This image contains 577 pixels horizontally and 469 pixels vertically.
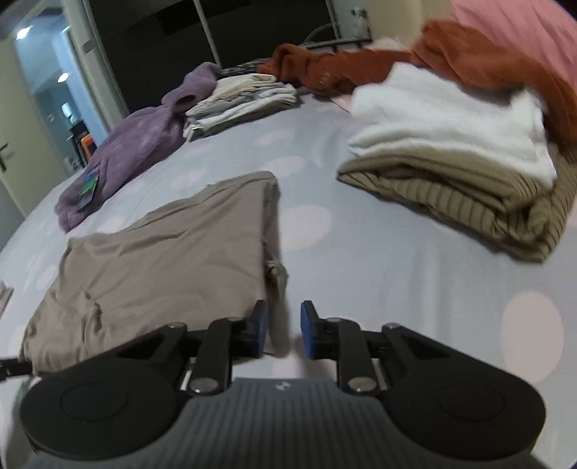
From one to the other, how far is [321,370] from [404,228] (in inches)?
6.16

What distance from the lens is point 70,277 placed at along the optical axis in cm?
31.7

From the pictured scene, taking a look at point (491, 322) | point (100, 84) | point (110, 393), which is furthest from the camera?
point (100, 84)

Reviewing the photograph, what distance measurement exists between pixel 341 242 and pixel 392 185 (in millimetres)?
84

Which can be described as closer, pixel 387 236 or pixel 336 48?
pixel 387 236

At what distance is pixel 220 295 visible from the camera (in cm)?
19.6

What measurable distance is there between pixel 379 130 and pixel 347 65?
0.30 meters

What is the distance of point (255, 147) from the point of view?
499 millimetres

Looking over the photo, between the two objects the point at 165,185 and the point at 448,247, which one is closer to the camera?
the point at 448,247

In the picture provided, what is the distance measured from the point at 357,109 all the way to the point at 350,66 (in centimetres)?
23.4

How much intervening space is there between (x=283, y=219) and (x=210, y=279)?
0.390ft

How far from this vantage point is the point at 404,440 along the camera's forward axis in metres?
0.04

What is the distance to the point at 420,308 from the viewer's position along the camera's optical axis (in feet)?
0.59

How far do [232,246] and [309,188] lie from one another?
0.13 m

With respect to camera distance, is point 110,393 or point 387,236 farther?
point 387,236

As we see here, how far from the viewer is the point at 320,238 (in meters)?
0.27

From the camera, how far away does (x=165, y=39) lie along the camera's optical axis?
1453 mm

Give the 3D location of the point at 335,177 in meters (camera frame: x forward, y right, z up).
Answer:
(0.342, 0.064, 0.083)

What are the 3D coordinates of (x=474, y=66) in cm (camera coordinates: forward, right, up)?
(23.3, 24.9, 23.1)

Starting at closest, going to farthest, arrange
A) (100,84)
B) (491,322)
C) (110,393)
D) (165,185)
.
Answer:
(110,393) < (491,322) < (165,185) < (100,84)

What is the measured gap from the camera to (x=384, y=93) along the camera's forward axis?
292 millimetres

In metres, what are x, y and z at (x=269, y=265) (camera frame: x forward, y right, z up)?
(0.233, -0.014, -0.021)

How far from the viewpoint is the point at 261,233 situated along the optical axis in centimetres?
26.4
